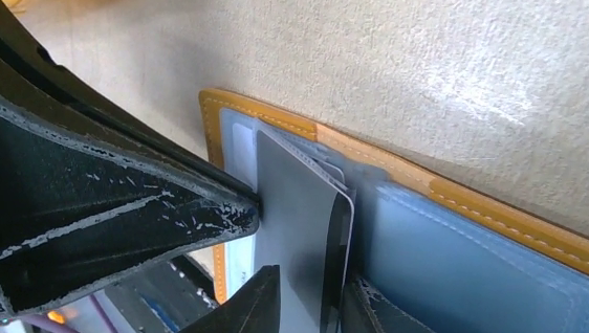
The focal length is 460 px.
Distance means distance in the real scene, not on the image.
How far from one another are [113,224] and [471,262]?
10.5 centimetres

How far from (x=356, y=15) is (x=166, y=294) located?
0.785ft

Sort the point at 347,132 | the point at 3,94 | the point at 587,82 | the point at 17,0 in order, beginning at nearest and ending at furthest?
the point at 587,82 < the point at 3,94 < the point at 347,132 < the point at 17,0

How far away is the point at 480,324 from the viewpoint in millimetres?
109

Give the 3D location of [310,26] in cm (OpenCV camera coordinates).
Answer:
(0.5, -3.8, 12.8)

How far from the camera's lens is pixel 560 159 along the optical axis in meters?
0.088

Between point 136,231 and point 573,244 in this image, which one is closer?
point 573,244

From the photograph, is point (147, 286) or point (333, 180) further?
point (147, 286)

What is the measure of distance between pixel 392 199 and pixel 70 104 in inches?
3.70

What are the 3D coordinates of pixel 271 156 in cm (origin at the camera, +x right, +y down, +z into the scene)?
(-0.7, -0.3, 15.2)

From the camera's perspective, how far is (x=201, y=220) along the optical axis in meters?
0.151

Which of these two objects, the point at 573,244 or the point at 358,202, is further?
the point at 358,202

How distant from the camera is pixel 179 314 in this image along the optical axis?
11.34 inches

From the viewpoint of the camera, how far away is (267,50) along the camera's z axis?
0.145m

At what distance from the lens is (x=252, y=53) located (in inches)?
5.94

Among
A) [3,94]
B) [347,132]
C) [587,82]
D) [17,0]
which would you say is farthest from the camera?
[17,0]

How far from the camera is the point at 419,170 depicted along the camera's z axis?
0.114 metres

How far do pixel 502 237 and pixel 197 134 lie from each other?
0.134m

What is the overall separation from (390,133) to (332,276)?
0.165 ft

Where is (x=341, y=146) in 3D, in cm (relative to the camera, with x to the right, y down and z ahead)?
(1.4, -0.6, 13.2)

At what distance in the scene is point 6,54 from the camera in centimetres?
12.5

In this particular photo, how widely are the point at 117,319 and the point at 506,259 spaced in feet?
1.288

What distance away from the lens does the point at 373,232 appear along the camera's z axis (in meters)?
0.128
